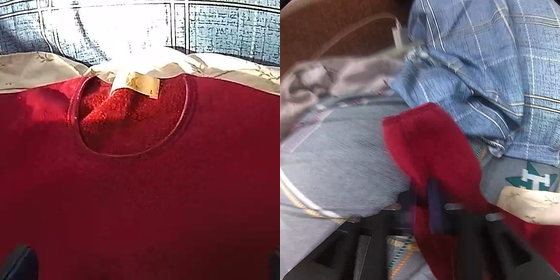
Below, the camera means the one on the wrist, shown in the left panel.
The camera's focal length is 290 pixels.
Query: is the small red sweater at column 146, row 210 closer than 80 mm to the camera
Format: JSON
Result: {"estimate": false}
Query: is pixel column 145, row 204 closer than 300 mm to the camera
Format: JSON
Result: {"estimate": true}
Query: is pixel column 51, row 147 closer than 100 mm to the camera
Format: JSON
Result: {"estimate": false}
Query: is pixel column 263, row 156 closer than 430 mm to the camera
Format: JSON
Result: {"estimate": true}
